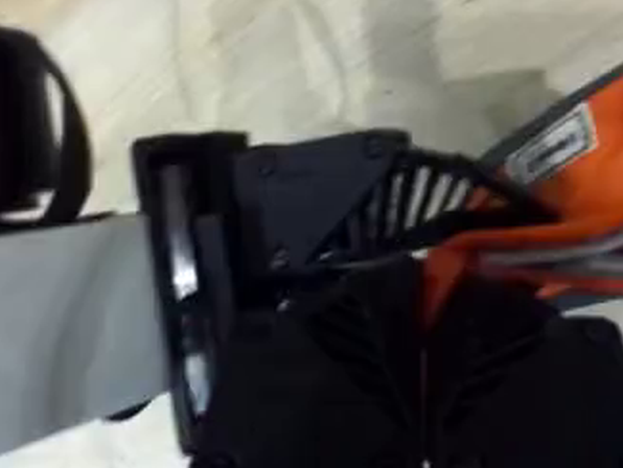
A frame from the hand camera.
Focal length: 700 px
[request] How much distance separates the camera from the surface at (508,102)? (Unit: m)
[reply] It's 0.298 m away.
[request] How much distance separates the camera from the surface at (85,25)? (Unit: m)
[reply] It's 0.473 m away.
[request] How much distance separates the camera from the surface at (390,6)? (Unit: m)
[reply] It's 0.325 m away.
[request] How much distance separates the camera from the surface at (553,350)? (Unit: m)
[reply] It's 0.136 m away.
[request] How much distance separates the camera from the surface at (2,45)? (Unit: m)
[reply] It's 0.247 m away.
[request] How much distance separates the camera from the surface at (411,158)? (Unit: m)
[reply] It's 0.216 m away.
